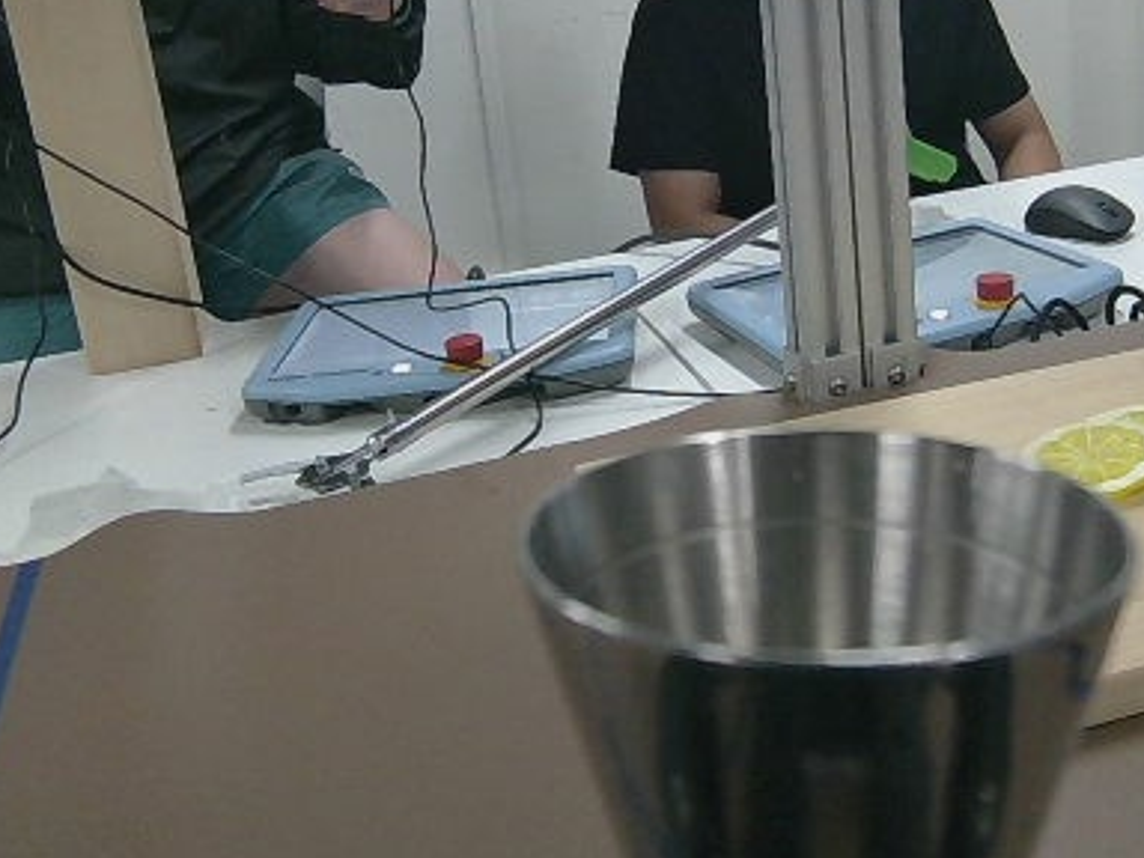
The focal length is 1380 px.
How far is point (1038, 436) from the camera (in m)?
0.600
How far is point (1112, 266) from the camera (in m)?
1.098
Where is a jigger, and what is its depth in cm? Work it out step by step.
Pixel: (767, 692)
Endpoints: (570, 695), (1085, 695)
Size in the image = 1085 - 570 = 515 px
Real size ≈ 8.2 cm
Depth = focal length × real size / size in the image = 1380 × 8.2 / 515 = 22.0 cm
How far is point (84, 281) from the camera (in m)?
1.176
